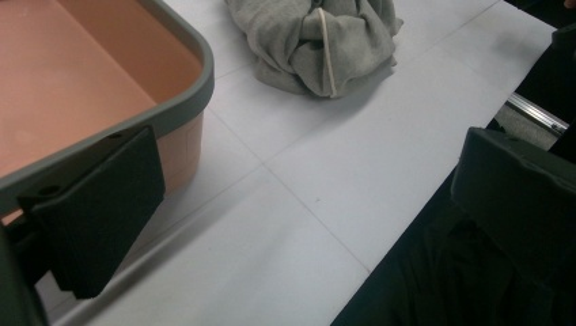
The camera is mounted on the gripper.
Find the depth of the spot at (226, 128). (Unit: millimetres) Digits only.
234
Work out how far the spot at (137, 26) is from the camera's viewpoint. (Unit: millimetres) Digits only.
188
distance camera the spot at (535, 163)
(Unit: millimetres) Digits only.
65
Which one's nearer, the spot at (112, 196) or the spot at (432, 298)?
spot at (112, 196)
Need depth of the spot at (68, 76) from the camera. (Unit: millimetres) Digits only.
224
What is the distance between the camera and the spot at (368, 19) (millimetres)? Digits only.
258
Give an estimate of the distance between the spot at (226, 128) and the spot at (112, 196). (Unit: millimetres) Digits only.
172
